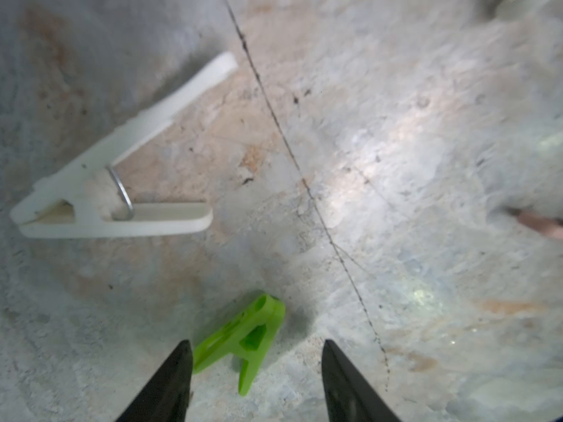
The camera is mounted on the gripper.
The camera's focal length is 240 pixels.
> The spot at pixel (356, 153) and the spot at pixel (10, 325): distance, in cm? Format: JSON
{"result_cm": 15.8}
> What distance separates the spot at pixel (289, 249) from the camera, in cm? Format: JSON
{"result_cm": 9.1}
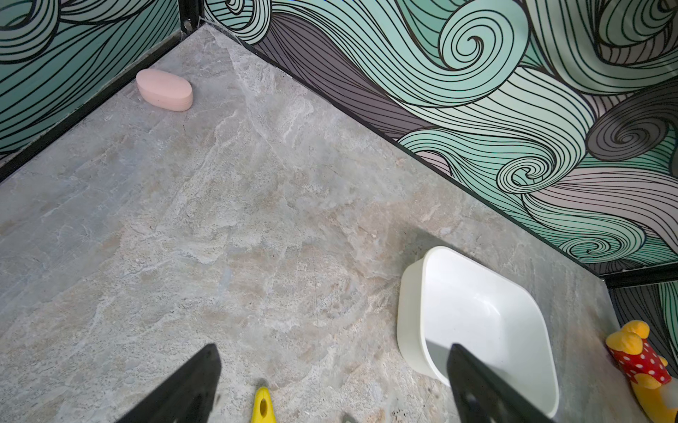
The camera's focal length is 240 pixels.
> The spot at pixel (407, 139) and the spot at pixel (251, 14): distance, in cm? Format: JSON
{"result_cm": 37.4}
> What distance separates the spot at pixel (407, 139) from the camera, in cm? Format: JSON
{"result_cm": 53.2}
